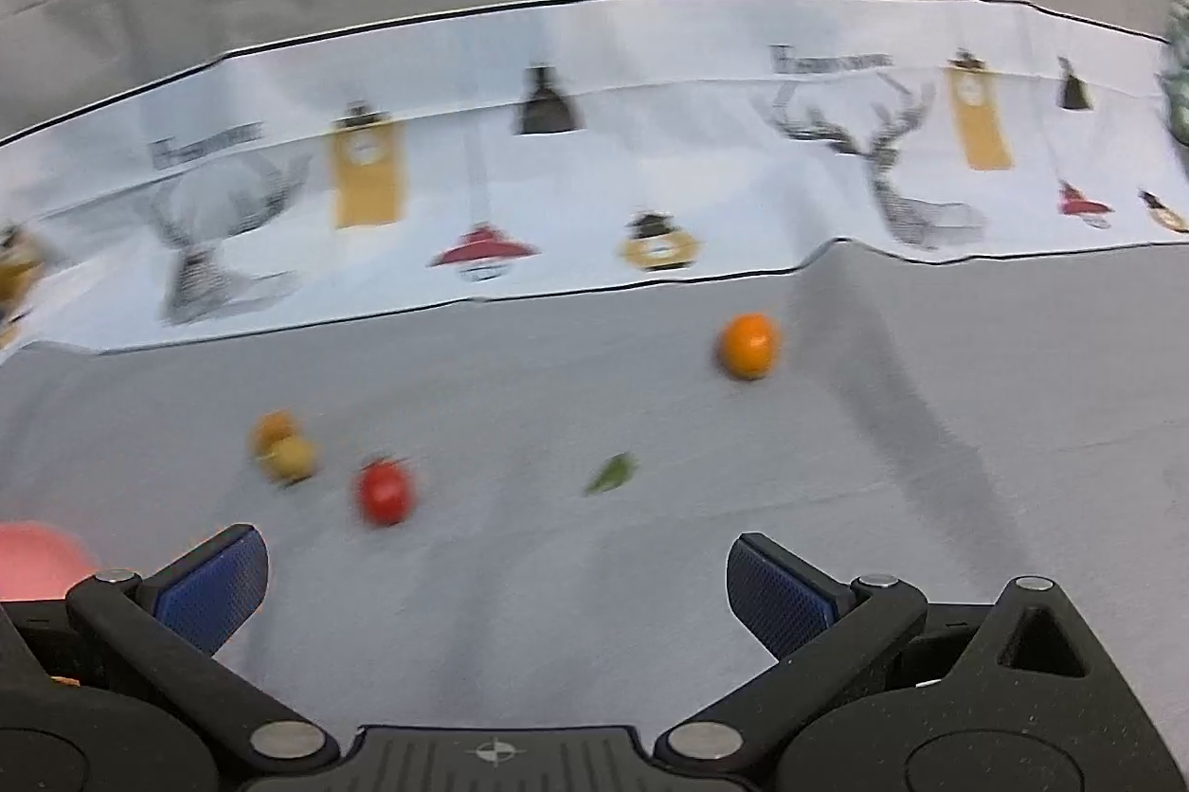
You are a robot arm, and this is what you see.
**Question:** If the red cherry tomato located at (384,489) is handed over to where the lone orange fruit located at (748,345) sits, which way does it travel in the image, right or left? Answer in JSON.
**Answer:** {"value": "right"}

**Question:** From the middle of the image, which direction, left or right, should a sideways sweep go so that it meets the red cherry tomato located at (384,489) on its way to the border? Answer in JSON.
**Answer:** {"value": "left"}

